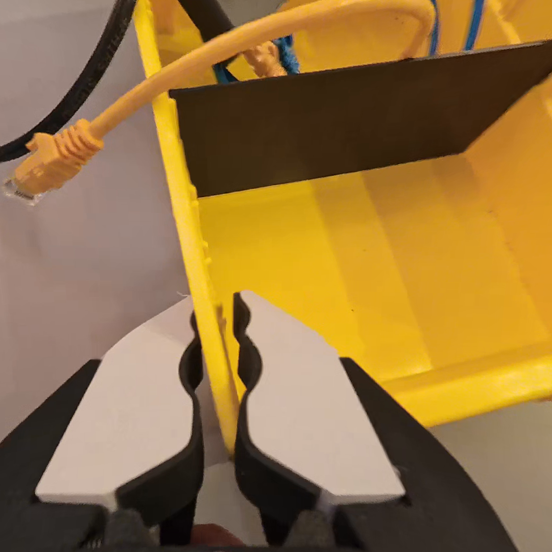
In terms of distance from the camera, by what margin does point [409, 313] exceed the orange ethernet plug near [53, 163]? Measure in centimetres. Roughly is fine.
9 cm

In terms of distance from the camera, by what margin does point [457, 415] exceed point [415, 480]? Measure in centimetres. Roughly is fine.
8 cm

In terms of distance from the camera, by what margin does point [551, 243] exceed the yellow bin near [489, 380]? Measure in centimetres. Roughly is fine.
8 cm

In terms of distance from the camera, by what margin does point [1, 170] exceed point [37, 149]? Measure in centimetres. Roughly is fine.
8 cm

